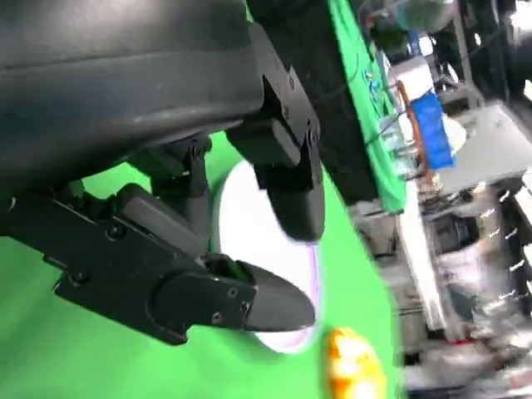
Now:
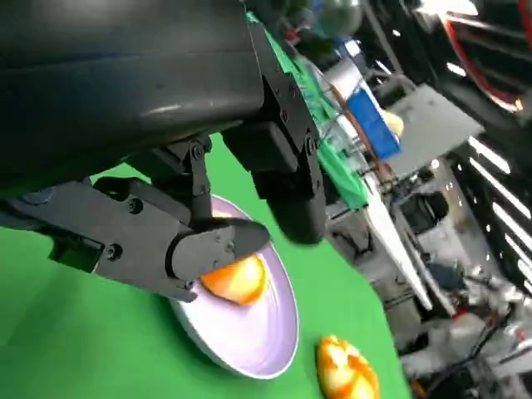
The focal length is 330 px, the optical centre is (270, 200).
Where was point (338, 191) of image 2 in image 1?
[378, 190]
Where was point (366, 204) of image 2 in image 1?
[401, 210]
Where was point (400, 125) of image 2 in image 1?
[461, 137]
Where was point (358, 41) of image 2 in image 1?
[434, 41]
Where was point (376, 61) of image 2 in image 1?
[447, 67]
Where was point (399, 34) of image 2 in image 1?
[480, 42]
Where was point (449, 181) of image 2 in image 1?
[488, 209]
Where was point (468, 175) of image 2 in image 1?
[510, 208]
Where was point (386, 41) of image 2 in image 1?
[465, 46]
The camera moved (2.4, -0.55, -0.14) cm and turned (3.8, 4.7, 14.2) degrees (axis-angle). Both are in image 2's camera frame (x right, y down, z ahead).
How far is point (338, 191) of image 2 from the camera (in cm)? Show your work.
Same point in image 1: (378, 190)
Lens distortion: small
Corrected for the turn = (378, 190) rotated by (-3.8, -4.7, -14.2) degrees = (346, 189)
Disparity in x = 346 − 338 = 8 px, too small to triangulate
Depth ≈ 104.5 cm
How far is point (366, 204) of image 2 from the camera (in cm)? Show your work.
Same point in image 1: (401, 210)
Lens distortion: small
Corrected for the turn = (401, 210) rotated by (-3.8, -4.7, -14.2) degrees = (372, 203)
Disparity in x = 372 − 366 = 6 px, too small to triangulate
Depth ≈ 109.5 cm
